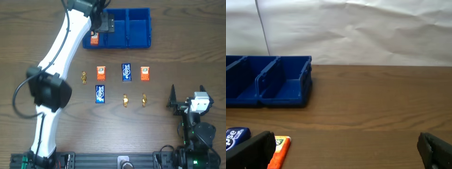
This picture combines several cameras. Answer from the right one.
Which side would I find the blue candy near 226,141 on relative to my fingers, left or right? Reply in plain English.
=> To line up with the blue candy near 226,141, the gripper must shift left.
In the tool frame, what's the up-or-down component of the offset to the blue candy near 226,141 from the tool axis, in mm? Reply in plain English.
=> From the hand camera's perspective, the blue candy near 226,141 is offset from the gripper centerline by 133 mm down.
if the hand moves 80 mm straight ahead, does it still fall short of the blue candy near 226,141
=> yes
